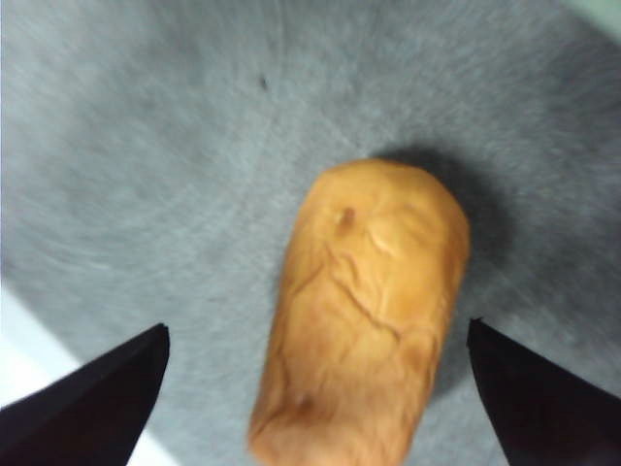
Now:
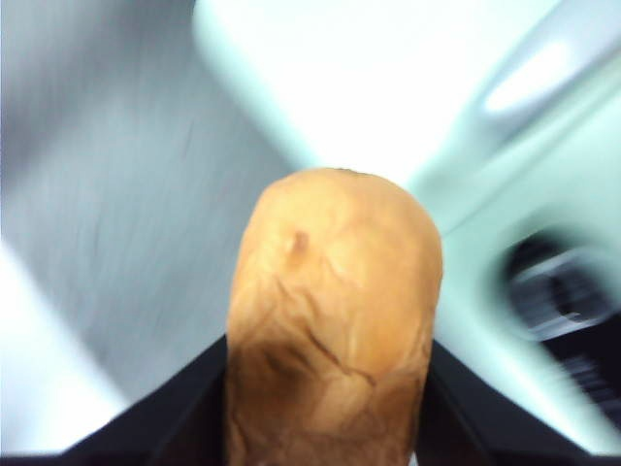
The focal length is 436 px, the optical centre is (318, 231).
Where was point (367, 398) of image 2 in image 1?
moved
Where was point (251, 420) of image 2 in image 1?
moved
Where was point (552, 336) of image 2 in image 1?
out of view
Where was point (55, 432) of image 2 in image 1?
out of view
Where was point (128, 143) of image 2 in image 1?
out of view
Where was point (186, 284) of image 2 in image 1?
[111, 112]
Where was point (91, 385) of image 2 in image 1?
[5, 302]
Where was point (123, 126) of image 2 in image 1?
out of view
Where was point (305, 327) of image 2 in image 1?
moved
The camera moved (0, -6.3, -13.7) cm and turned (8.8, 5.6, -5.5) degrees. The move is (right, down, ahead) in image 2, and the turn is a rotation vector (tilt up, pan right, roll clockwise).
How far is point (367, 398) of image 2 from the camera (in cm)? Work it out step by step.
Match in image 1: it moved, so can't triangulate
Depth ≈ 8.3 cm
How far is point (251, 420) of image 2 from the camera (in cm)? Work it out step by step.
Match in image 1: it moved, so can't triangulate
Depth ≈ 8.7 cm
